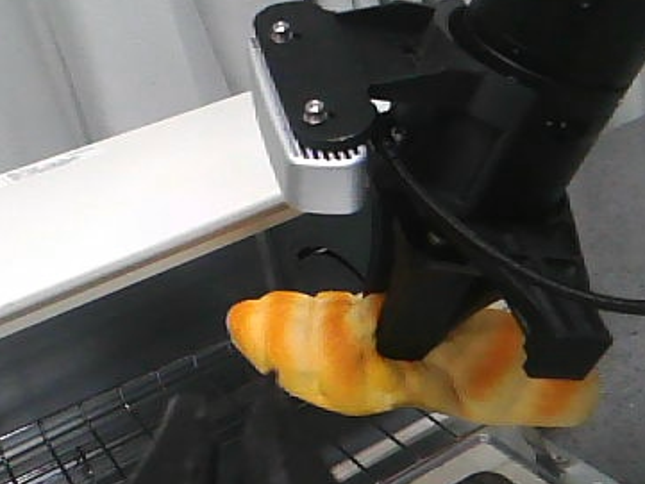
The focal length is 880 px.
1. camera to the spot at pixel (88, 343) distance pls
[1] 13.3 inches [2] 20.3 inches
[2] 20.3 inches
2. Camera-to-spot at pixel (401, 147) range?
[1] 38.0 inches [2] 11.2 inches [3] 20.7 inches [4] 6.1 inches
[2] 11.2 inches
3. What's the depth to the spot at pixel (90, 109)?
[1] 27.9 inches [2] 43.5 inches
[1] 27.9 inches
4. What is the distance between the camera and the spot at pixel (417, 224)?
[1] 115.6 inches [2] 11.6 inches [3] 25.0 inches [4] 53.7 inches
[2] 11.6 inches
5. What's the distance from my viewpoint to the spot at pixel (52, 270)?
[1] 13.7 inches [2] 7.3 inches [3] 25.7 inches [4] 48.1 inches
[1] 13.7 inches
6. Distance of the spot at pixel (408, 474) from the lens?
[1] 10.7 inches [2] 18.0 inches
[2] 18.0 inches
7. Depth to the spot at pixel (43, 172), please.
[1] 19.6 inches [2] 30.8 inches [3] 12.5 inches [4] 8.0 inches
[1] 19.6 inches
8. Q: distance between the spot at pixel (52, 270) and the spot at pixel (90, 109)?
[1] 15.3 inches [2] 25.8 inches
[1] 15.3 inches
